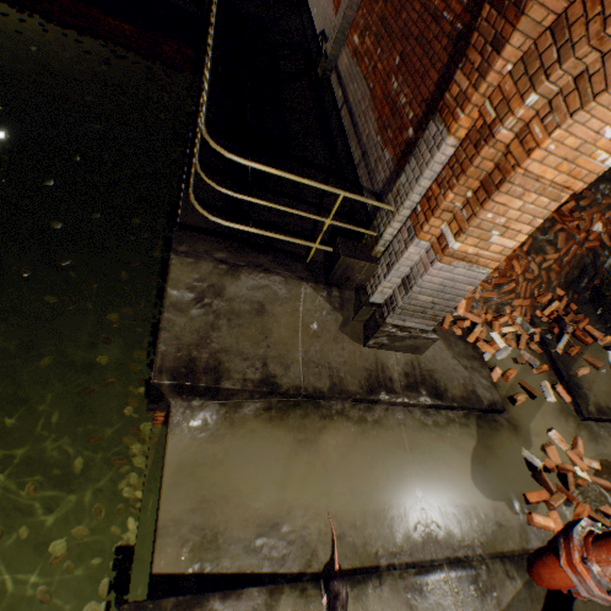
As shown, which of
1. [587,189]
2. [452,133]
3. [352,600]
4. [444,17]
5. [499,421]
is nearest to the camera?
[352,600]

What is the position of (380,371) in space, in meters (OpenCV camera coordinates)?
(0.92, 0.80, 4.62)

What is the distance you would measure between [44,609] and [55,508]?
1.43m

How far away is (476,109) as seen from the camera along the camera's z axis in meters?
3.39

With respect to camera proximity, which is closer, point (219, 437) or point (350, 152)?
point (219, 437)

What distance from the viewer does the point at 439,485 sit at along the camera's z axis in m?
4.08

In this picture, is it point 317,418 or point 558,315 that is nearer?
point 317,418

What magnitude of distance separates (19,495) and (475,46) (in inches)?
349

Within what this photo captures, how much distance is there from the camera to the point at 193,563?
122 inches

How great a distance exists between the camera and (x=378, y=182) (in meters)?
5.22

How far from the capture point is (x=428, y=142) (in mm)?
3895

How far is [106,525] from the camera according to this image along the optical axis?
253 inches

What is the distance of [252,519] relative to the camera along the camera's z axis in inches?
132

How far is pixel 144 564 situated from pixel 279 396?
3.69 meters

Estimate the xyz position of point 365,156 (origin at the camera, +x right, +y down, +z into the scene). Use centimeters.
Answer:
(87, -212, 576)

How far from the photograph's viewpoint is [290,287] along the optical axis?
4548 millimetres

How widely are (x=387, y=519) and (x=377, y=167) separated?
426 centimetres

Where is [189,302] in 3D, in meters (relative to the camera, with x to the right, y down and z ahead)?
(-1.17, -0.01, 4.11)

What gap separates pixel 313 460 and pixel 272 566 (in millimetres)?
957

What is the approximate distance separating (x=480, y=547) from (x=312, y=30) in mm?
10603

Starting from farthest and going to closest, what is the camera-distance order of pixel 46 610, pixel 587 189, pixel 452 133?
pixel 587 189, pixel 46 610, pixel 452 133

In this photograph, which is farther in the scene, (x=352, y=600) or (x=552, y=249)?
(x=552, y=249)

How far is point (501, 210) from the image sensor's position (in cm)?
340
